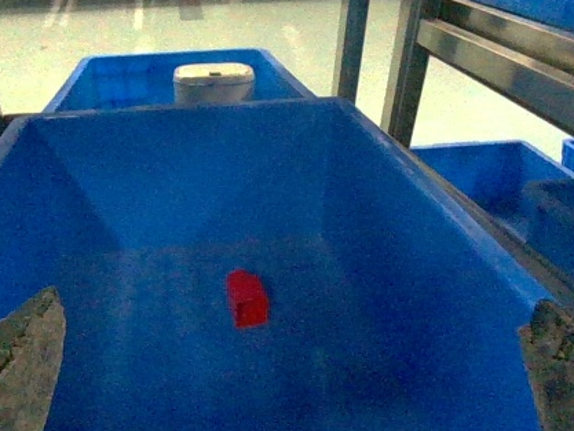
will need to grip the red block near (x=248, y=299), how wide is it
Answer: 3.6 cm.
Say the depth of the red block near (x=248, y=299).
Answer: 52.0 cm.
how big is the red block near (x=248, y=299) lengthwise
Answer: 5.6 cm.
